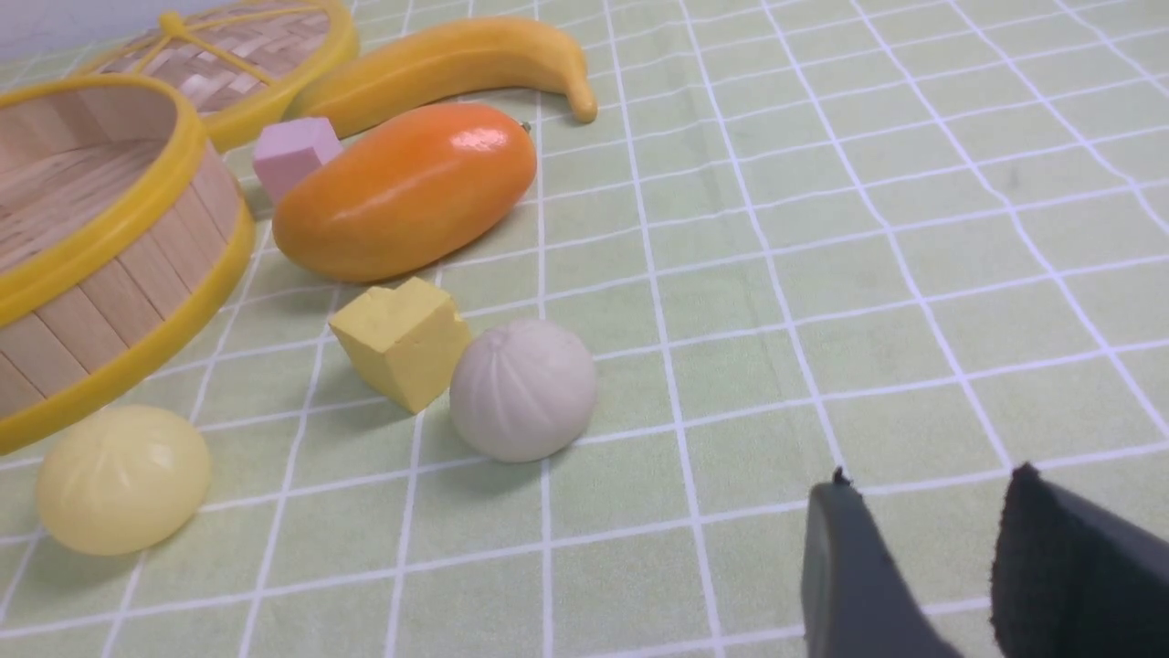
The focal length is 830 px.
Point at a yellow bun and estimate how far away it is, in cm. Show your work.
Location: (123, 478)
Edges: (90, 415), (154, 543)
Size in the image = sqrt((154 - 90)^2 + (543 - 415)^2) = 143 px
True size ≈ 5.0 cm
Depth = focal length * true size / size in the image = 830 * 5.0 / 143 = 29.0 cm
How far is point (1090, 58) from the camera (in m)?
0.40
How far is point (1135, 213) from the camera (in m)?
0.32
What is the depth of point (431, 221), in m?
0.36
